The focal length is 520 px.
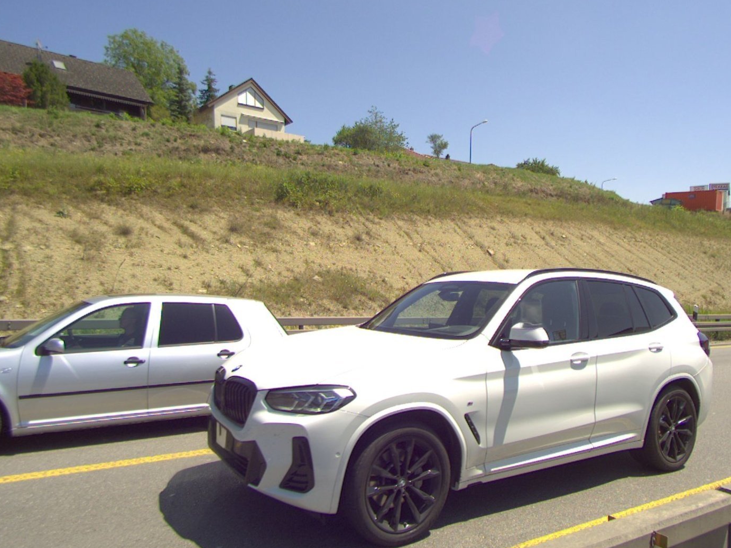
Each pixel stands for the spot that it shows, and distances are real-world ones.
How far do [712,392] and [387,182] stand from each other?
20843mm

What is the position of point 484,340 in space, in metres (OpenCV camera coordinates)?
(0.87, 0.47, 3.79)

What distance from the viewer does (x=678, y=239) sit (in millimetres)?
35479

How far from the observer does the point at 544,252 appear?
81.7 feet

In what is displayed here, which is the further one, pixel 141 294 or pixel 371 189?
pixel 371 189

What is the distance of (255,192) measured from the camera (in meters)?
19.9

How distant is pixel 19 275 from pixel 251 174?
9976 millimetres

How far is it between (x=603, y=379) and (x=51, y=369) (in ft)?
15.3

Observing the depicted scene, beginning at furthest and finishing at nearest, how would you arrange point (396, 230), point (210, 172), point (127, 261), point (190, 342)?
1. point (396, 230)
2. point (210, 172)
3. point (127, 261)
4. point (190, 342)

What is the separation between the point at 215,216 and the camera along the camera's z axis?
17527mm

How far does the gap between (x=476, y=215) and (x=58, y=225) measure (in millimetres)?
18436

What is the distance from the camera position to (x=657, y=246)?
3220 cm

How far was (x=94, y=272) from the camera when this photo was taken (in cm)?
1316

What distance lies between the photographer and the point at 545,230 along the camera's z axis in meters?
27.7

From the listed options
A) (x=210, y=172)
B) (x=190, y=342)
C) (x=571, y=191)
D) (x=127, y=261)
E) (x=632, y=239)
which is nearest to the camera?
(x=190, y=342)

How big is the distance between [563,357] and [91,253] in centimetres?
1320

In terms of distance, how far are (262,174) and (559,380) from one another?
18.5m

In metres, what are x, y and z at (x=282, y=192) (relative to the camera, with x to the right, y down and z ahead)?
(-3.24, -3.03, 20.40)

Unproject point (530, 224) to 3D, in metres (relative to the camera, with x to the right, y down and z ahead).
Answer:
(8.77, -2.50, 27.72)

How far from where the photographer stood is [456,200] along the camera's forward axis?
26.7 m

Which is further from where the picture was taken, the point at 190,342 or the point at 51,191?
the point at 51,191

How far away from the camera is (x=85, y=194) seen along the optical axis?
52.5 feet

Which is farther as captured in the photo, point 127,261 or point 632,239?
point 632,239
